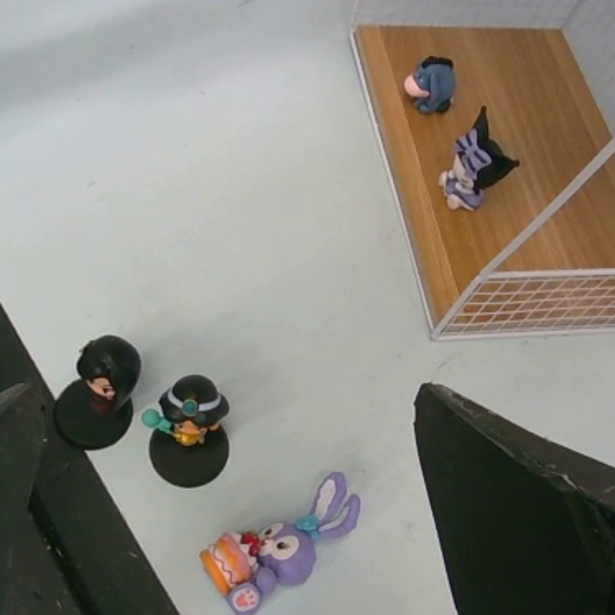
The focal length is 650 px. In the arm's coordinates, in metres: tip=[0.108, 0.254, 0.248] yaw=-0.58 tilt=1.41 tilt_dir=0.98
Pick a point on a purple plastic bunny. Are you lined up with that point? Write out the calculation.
Purple plastic bunny: pixel (285, 546)
Going straight down, the gripper lands at: (210, 554)
Gap right in the picture ≈ 0.039 m
Gap up in the picture ≈ 0.005 m
Picture right, in the arm's axes = (cos(yaw), sin(yaw)) = (cos(-0.58), sin(-0.58)) = (0.836, -0.548)
Picture up, in the arm's axes = (-sin(yaw), cos(yaw)) = (0.548, 0.836)
Move = gap right × picture right + gap up × picture up = 0.039 × (0.836, -0.548) + 0.005 × (0.548, 0.836) = (0.035, -0.017) m
Target = tip + move = (0.108, 0.254) + (0.035, -0.017) = (0.143, 0.237) m
Length of the move = √(0.035² + (-0.017)²) = 0.039 m
Lined up (within 0.02 m)? 0.039 ≥ 0.02, so no
